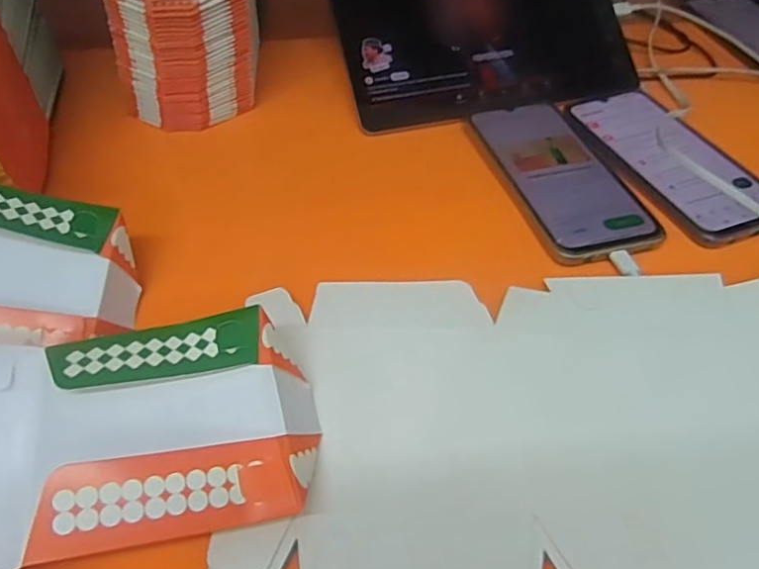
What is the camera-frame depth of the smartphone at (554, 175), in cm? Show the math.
Edges: (489, 111), (616, 251)
Real size across the view ≈ 14.0 cm
Apparent size = sqrt((616 - 489)^2 + (251 - 111)^2) = 189 px
Focal length ≈ 610 px
Depth = focal length * real size / apparent size = 610 * 14.0 / 189 = 45.2 cm
